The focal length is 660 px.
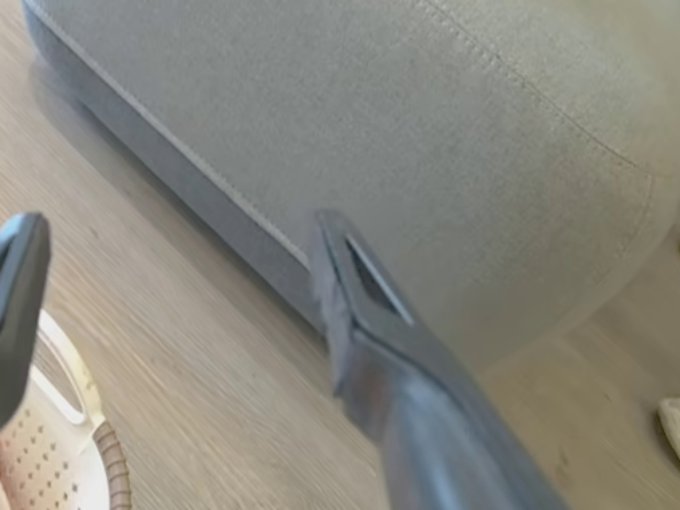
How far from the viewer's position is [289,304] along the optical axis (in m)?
0.68

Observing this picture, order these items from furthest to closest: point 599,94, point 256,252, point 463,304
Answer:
point 256,252 > point 463,304 > point 599,94

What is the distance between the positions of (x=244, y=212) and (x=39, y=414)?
24.7cm

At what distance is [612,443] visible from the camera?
0.86 meters

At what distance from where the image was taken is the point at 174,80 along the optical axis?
518mm

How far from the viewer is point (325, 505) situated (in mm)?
581

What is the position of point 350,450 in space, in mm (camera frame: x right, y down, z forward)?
(5, 168, 624)

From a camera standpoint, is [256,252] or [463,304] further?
[256,252]

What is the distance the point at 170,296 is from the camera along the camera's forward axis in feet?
1.98

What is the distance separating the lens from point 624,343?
3.236 ft

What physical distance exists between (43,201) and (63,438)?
286 millimetres

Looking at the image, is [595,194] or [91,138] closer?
[595,194]

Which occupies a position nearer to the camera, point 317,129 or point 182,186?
point 317,129

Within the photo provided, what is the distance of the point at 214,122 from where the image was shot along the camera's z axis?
1.707 feet

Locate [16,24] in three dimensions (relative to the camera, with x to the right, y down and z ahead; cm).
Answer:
(-36.8, -26.2, 68.5)

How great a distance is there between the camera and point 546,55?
0.45 meters

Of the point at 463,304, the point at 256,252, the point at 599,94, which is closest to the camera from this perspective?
the point at 599,94

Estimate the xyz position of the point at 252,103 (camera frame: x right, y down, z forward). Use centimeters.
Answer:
(-6.6, -11.5, 49.8)

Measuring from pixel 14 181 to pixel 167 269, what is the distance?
0.549 ft

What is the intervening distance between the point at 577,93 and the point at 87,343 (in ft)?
1.33

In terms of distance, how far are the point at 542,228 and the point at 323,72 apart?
0.18m

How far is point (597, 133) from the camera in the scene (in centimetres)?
44.8

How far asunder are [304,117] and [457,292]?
6.57 inches
